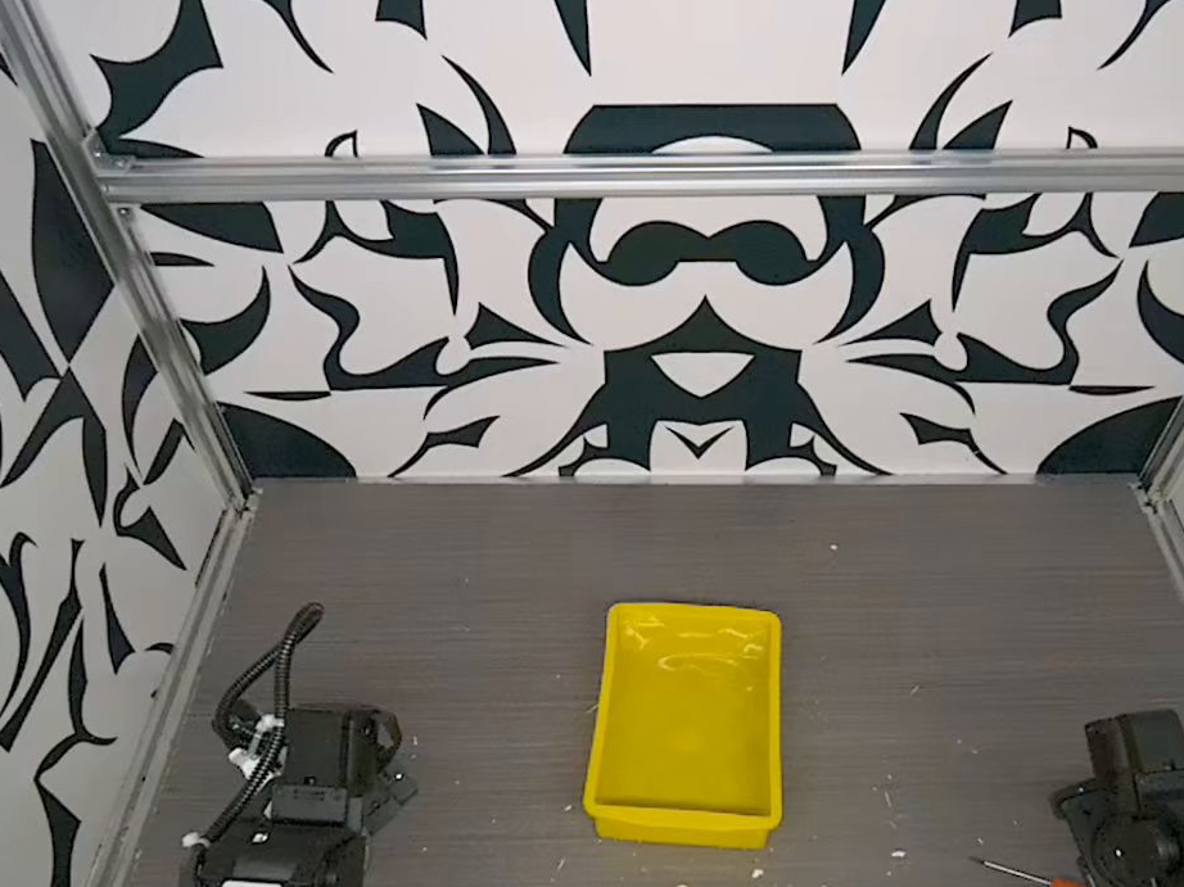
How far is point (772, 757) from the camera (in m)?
0.909
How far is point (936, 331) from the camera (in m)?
1.123
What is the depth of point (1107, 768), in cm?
69.2
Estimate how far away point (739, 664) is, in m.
1.059
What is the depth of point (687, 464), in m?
1.257
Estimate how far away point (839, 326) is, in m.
1.121
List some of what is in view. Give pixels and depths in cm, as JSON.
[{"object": "aluminium corner frame post", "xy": [170, 345], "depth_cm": 109.4}]
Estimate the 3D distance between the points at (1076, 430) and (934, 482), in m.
0.184
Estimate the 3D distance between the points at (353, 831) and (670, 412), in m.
0.670
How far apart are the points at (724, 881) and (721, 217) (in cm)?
66.6
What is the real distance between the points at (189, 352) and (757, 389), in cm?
66.3
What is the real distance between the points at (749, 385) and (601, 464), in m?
0.217
